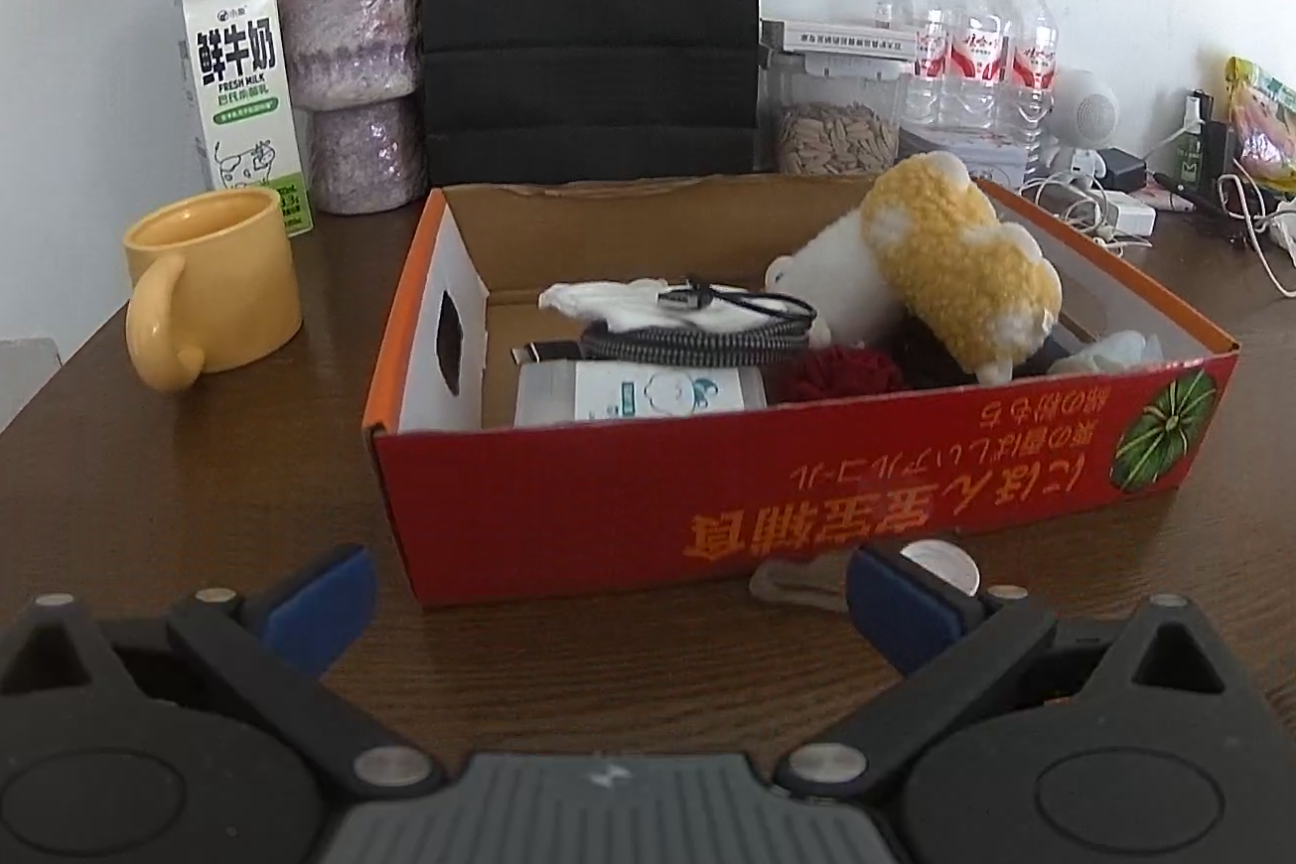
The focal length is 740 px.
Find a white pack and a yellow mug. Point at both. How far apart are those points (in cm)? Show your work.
White pack: at (638, 390), depth ≈ 24.5 cm
Yellow mug: at (216, 286), depth ≈ 33.9 cm
Gap across the image ≈ 21.6 cm
Depth gap = 33.9 - 24.5 = 9.4 cm
Total distance = √(gap across the image² + depth gap²) = √(21.6² + 9.4²) = 23.6 cm
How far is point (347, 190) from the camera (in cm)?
56.9
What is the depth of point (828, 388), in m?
0.284
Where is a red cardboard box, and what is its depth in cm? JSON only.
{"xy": [816, 500], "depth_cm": 21.9}
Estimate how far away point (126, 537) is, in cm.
25.0
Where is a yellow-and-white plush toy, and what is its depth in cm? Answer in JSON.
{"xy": [955, 261], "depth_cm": 25.9}
